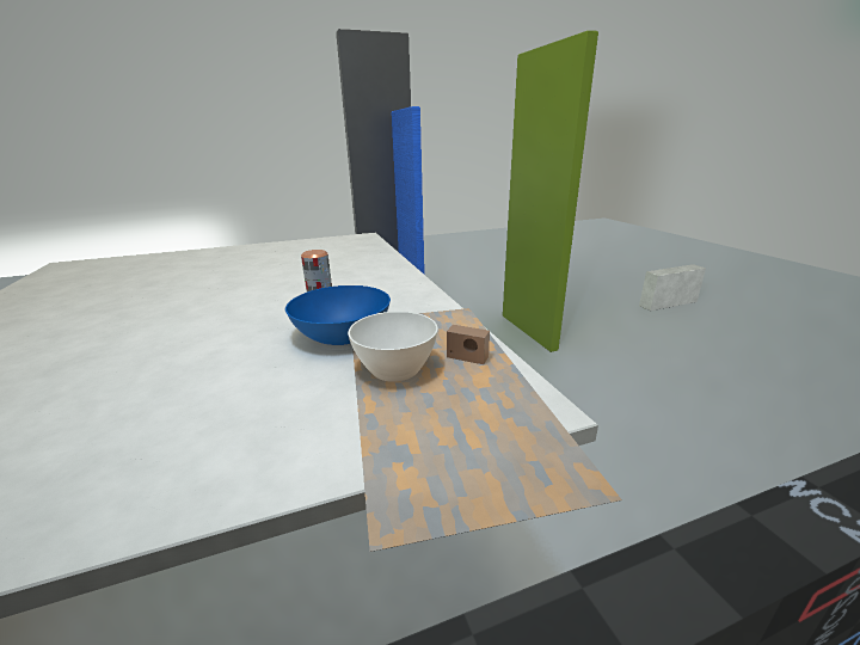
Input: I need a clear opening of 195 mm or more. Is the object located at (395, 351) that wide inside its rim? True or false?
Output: false
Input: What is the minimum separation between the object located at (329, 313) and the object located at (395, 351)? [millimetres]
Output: roughly 7 mm
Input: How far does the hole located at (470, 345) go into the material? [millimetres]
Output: roughly 16 mm
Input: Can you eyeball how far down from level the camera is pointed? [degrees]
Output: roughly 24°
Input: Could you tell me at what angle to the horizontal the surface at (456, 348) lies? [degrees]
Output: roughly 90°
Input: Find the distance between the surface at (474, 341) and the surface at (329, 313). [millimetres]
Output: roughly 317 mm
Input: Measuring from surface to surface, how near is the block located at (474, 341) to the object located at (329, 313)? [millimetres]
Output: roughly 122 mm
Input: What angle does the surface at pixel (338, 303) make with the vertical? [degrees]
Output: roughly 34°
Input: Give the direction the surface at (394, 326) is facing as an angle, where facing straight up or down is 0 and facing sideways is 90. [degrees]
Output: roughly 71°
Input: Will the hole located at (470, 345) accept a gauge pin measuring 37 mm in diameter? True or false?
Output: false
